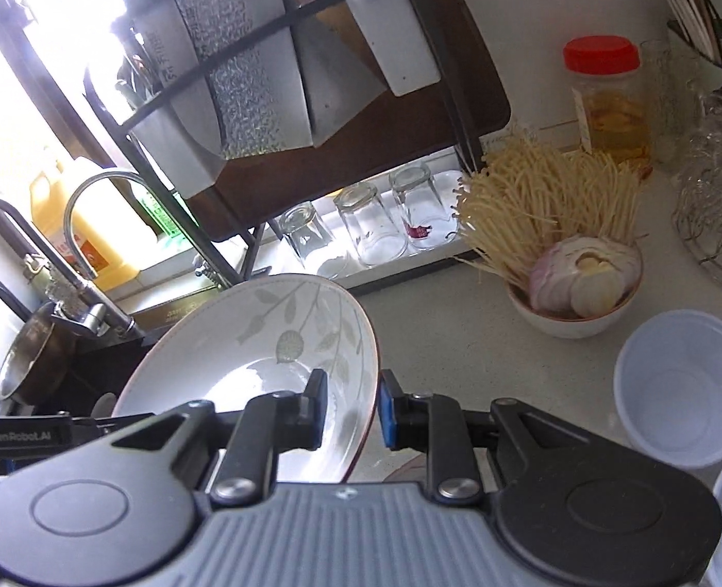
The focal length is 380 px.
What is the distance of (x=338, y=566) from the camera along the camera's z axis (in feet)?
0.131

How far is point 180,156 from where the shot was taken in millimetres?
308

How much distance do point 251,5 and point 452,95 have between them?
174 millimetres

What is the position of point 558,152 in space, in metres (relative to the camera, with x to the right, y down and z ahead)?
(0.165, -0.115, 0.271)

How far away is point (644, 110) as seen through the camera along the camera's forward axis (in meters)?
0.307

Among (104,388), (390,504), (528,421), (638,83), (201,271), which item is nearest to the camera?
(390,504)

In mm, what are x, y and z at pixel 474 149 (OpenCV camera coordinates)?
(98, -122, 300)

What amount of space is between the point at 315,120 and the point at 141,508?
320 millimetres

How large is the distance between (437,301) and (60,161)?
0.693 m

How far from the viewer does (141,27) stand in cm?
21.6

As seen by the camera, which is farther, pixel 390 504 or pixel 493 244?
pixel 493 244

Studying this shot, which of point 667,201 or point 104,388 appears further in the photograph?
point 104,388

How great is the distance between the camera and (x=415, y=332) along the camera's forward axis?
363 millimetres

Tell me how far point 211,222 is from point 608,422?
0.492m

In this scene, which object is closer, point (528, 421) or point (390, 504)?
point (390, 504)

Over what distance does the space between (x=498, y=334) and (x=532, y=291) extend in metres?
0.092

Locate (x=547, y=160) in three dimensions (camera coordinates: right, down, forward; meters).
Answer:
(0.149, -0.105, 0.265)

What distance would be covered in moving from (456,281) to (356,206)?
5.34 inches

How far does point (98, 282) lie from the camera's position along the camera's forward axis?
64.4 cm

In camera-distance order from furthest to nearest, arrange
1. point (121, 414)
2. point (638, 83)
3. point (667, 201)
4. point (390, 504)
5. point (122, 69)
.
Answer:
point (667, 201) > point (638, 83) > point (122, 69) > point (121, 414) > point (390, 504)

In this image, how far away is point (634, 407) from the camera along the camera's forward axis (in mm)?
212

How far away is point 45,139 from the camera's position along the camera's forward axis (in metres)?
0.554

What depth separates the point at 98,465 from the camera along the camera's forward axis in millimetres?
52
